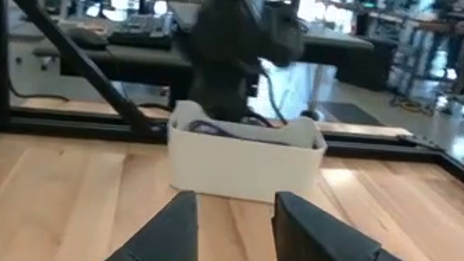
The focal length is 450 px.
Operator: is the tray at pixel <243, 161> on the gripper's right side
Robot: yes
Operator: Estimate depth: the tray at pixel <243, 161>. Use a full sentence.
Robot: Seen from the camera, the tray at pixel <243, 161> lies at a depth of 0.544 m.
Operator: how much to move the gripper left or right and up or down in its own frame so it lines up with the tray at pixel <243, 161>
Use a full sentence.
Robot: The in-plane displacement from the gripper axis to the tray at pixel <243, 161> amounts to 0.044 m to the right and 0.170 m down.
